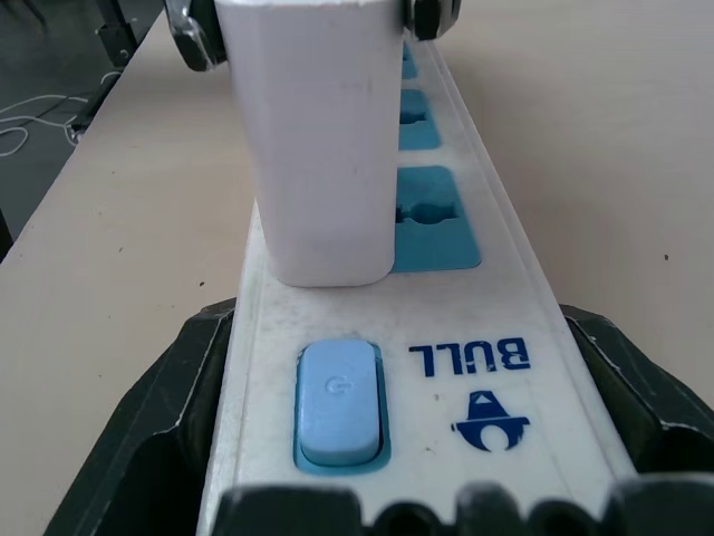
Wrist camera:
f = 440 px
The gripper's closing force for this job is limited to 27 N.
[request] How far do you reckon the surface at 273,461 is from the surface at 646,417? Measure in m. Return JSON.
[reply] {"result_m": 0.053}
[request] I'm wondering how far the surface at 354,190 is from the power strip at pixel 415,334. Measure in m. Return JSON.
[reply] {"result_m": 0.025}
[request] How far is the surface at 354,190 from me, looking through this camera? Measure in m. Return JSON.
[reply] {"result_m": 0.069}
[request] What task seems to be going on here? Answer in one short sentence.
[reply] The robot seems to be plugging in or unplugging a white adapter.
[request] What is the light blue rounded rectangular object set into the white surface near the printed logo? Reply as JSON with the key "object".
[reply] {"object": "switch"}
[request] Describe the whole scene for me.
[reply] A white strip with blue sockets and a blue button lies on a pale tabletop, with a white block-shaped plug or adapter over part of it. Dark gripper parts show along the bottom and sides, and more gripper parts hold the block at the top. Some white and dark cables are visible on the floor at the upper left.
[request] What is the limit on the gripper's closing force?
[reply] 27 N
